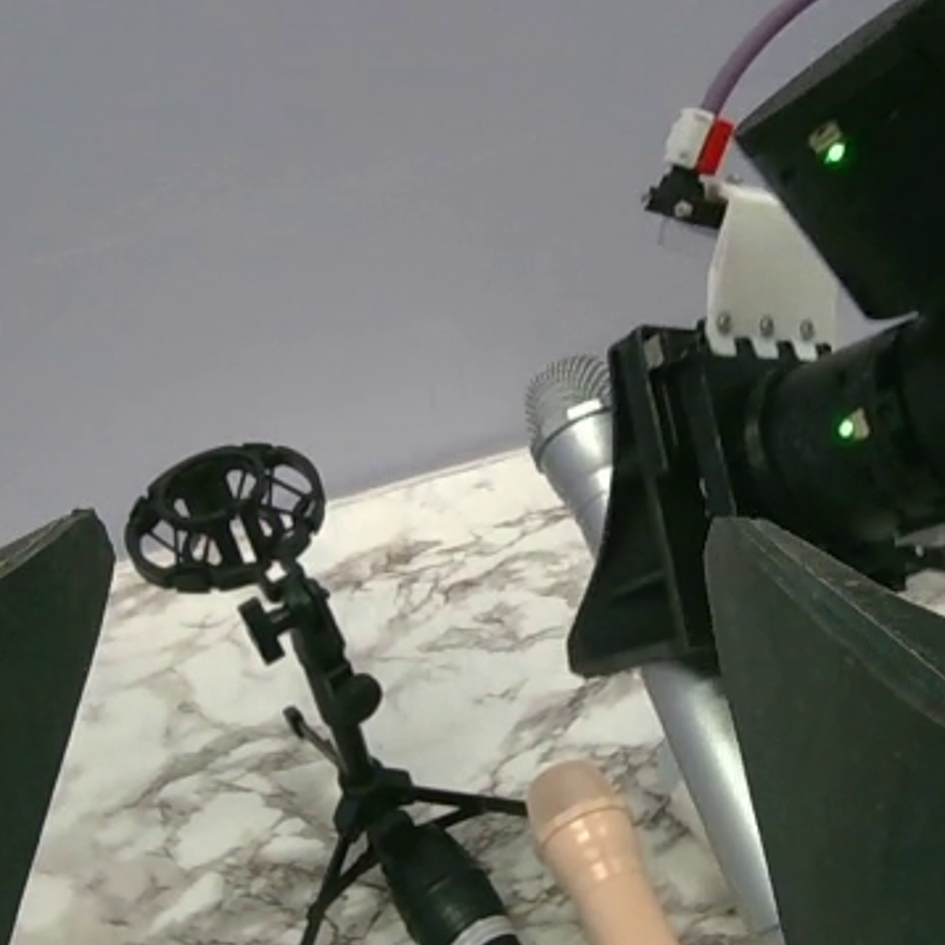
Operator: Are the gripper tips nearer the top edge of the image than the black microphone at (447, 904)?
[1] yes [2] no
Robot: 1
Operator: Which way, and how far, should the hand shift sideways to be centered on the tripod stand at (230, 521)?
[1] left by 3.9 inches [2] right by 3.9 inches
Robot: 1
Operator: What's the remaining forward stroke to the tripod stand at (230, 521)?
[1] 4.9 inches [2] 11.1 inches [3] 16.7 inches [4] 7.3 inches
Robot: 4
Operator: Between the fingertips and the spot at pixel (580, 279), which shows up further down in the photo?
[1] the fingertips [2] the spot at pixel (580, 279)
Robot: 1
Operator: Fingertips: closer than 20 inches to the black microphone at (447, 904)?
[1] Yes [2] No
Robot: 1
